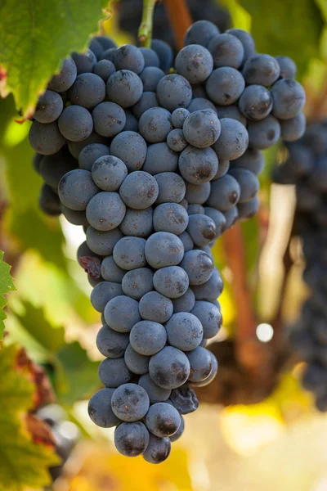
Would the single grape located at (231, 140) make it through a 0.028 metres-wide passage?
=> Yep.
